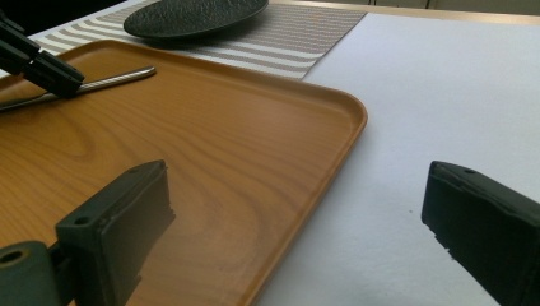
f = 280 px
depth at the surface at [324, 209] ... 6.4 inches.
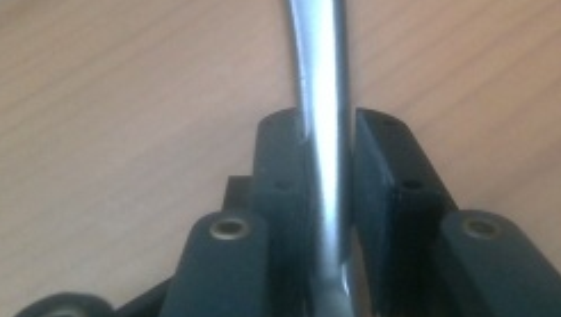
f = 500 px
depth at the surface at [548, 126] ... 4.7 inches.
